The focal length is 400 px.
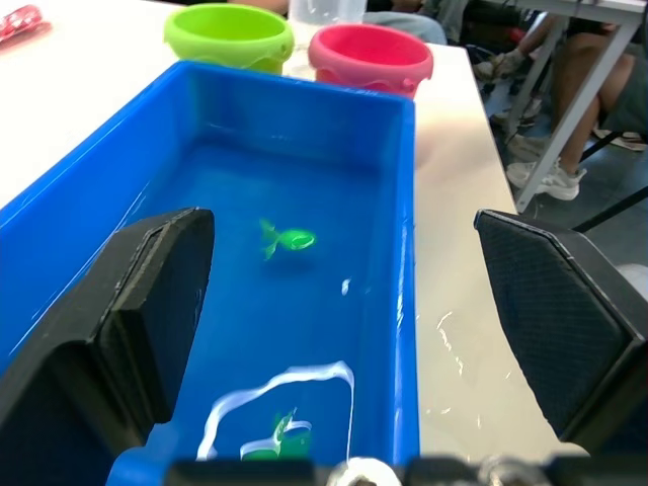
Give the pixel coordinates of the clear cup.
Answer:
(326, 11)

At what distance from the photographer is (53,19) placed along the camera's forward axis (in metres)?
0.557

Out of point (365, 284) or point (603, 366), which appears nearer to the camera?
point (603, 366)

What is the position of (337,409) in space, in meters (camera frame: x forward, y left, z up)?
(0.183, -0.007, -0.078)

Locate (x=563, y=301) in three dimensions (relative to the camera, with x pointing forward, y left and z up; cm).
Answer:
(6.6, -4.1, -1.0)

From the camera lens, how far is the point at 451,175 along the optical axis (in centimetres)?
37.6

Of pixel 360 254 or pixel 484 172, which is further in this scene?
pixel 484 172

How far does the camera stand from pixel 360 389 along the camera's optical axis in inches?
7.50

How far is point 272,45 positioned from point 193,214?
0.984ft

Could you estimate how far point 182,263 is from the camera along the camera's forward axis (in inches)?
2.87

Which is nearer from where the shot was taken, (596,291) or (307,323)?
(596,291)

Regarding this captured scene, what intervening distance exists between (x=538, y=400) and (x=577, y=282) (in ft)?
0.083

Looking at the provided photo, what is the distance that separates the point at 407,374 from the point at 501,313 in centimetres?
4.7

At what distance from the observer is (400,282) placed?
16.5 cm

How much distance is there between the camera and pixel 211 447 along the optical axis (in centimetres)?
16.3

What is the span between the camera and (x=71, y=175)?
204 mm

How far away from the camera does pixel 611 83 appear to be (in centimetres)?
115.2
